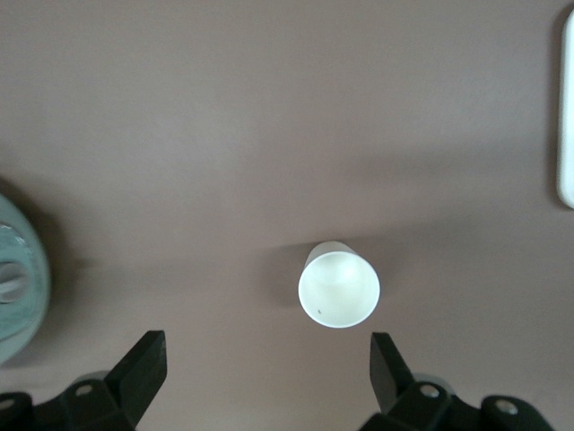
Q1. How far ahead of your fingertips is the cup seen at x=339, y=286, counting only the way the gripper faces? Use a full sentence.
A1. For the fingertips to be even with the cup seen at x=339, y=286, the arm must advance 0.243 m.

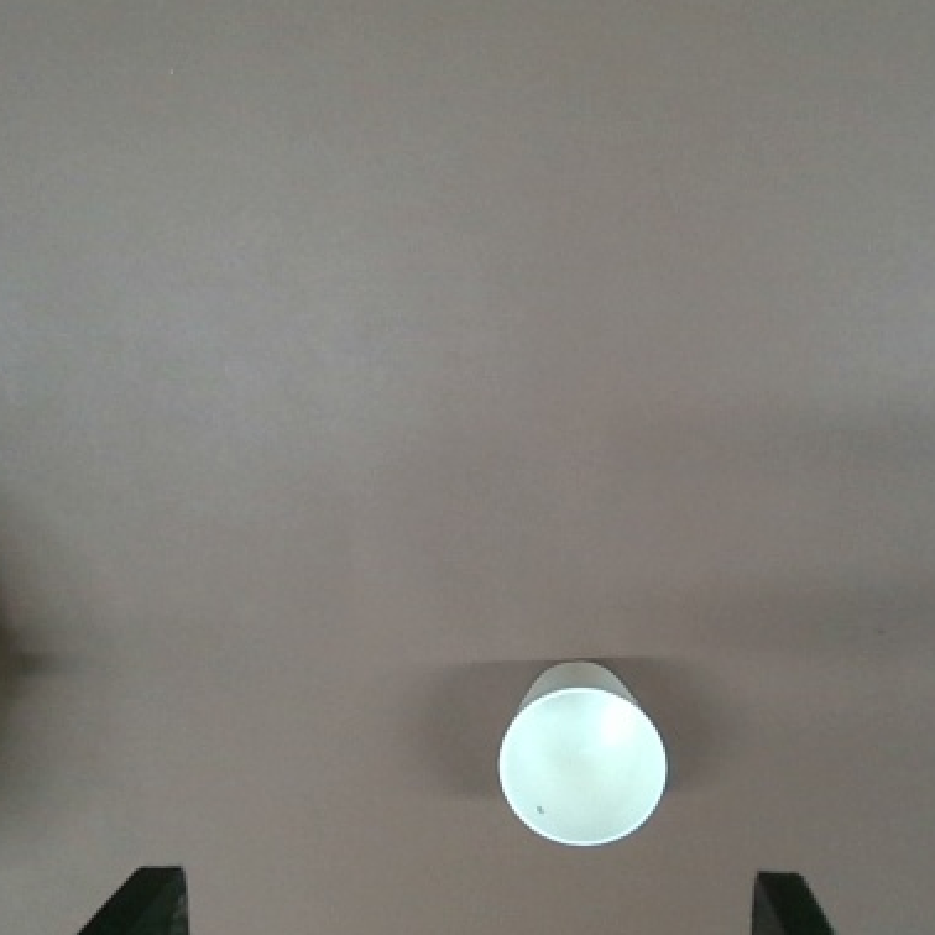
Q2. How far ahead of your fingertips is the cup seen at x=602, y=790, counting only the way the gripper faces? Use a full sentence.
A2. For the fingertips to be even with the cup seen at x=602, y=790, the arm must advance 0.280 m.

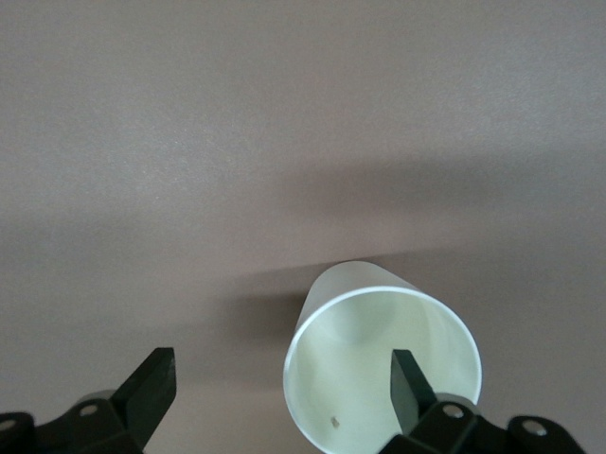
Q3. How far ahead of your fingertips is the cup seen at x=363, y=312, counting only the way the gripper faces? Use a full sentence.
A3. For the fingertips to be even with the cup seen at x=363, y=312, the arm must advance 0.061 m.

